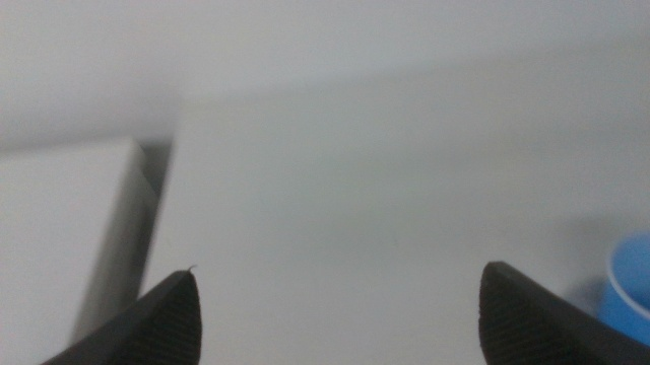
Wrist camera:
How far apart sideways are the gripper tips and the cup seen at (624, 312), and in what direction?
=> 0.180 m to the right
How far forward is the cup seen at (624, 312), measured from the fingertips along where the gripper points?
=> ~0.131 m
